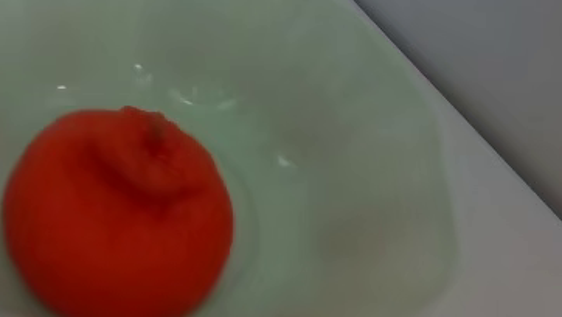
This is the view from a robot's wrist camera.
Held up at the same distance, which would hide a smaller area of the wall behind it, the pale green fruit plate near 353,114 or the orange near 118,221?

The orange

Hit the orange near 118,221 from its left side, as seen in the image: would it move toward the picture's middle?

Yes

